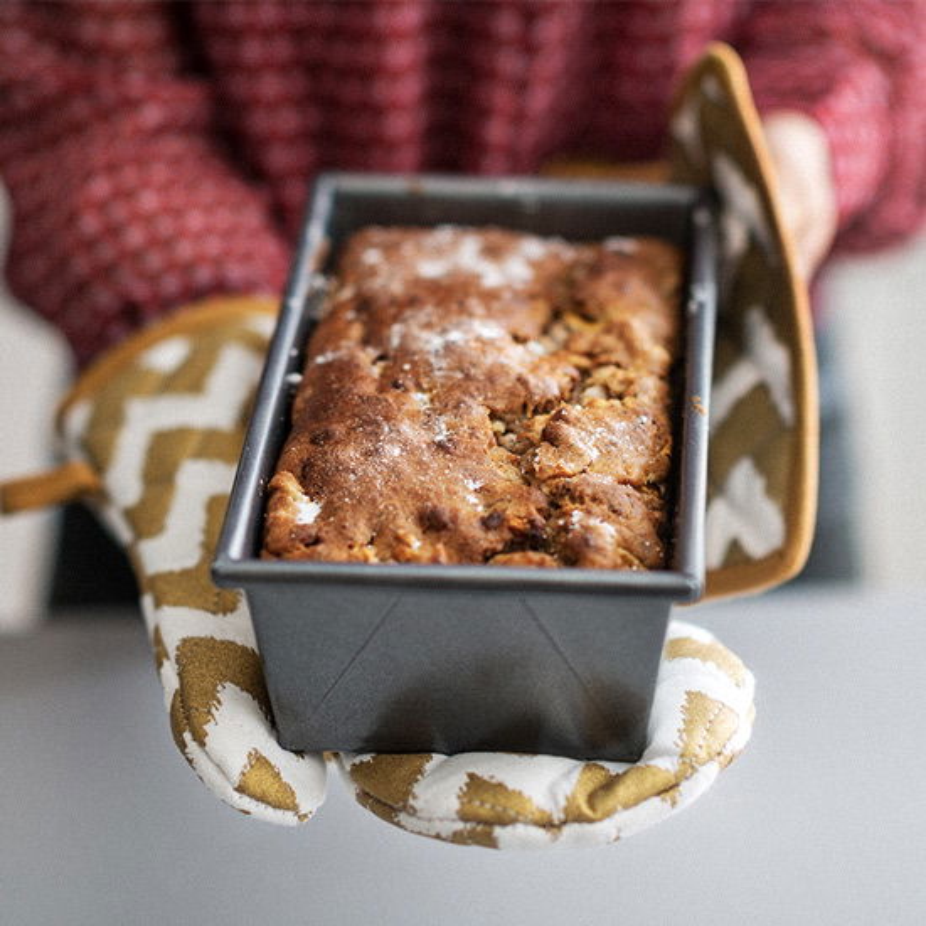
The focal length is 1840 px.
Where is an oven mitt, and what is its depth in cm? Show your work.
Position in the image: (748, 335)
Endpoints: (713, 47), (778, 583)
Apparent size = √((778 - 713)² + (583 - 47)²) = 540 px
Physical size ≈ 17.9 cm
Distance from the camera = focal length · physical size / apparent size = 1840 · 17.9 / 540 = 61.0 cm
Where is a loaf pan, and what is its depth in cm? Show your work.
Position in the image: (470, 613)
Endpoints: (430, 750), (531, 179)
Apparent size = √((531 - 430)² + (750 - 179)²) = 580 px
Physical size ≈ 16.6 cm
Distance from the camera = focal length · physical size / apparent size = 1840 · 16.6 / 580 = 52.7 cm
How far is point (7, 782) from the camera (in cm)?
59.1
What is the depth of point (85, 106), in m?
0.77
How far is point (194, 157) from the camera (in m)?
0.78
